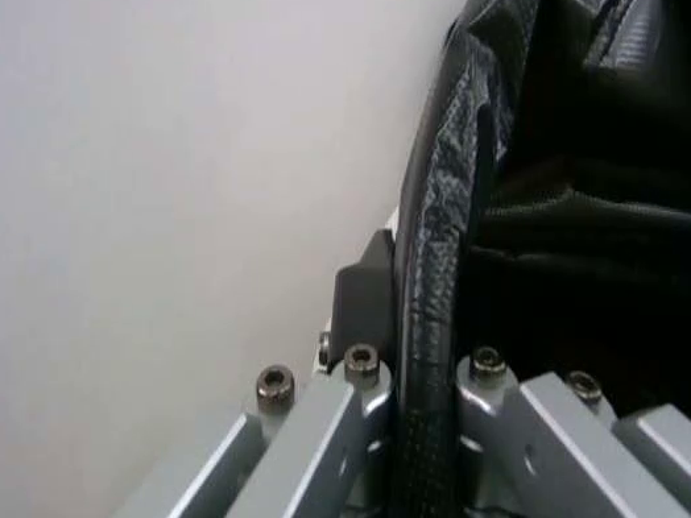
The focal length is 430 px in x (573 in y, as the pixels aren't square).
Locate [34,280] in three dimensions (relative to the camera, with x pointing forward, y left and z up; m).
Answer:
(0.368, 0.264, -0.013)

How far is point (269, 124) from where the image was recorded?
0.37m

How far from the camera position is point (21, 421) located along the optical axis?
0.41 metres

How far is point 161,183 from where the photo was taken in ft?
1.20

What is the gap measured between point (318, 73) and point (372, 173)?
3.33 inches

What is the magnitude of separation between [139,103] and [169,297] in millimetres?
132

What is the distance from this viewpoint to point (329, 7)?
1.137 ft

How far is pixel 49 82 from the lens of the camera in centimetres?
32.4

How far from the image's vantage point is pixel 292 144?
1.235ft

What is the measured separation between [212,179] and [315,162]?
9.0cm

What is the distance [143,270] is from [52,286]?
0.243 feet

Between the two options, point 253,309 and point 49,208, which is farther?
point 253,309

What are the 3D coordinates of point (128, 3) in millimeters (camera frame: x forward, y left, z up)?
(319, 161, 142)

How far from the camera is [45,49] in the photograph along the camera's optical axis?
1.042 ft

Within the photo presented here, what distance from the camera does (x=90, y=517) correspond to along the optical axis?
1.498 ft

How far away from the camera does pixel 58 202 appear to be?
0.35m

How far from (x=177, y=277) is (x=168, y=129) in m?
0.10

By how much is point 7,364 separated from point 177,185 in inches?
7.79

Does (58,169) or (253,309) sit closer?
(58,169)

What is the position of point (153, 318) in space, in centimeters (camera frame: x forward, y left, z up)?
(40.1, 17.9, -4.2)

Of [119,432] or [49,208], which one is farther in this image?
[119,432]
